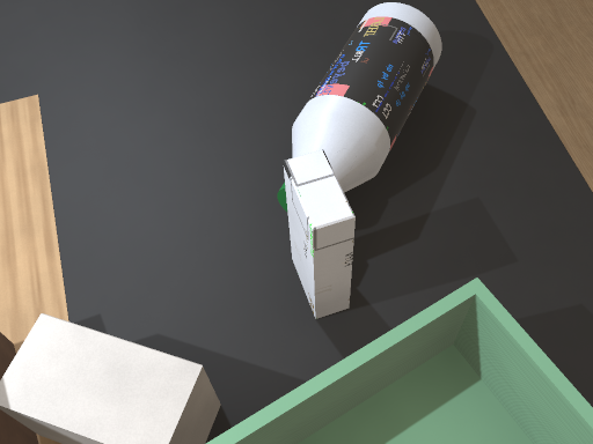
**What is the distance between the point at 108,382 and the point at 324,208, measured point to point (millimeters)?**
119

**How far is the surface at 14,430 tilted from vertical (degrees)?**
0

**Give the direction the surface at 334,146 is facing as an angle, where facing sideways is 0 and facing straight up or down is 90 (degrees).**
59

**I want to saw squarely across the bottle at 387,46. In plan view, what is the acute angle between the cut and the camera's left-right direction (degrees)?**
30

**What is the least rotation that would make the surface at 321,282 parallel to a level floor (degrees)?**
90

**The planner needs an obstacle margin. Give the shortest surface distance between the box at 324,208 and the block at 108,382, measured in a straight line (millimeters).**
67

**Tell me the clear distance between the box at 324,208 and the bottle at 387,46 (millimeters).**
5

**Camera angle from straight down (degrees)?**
33

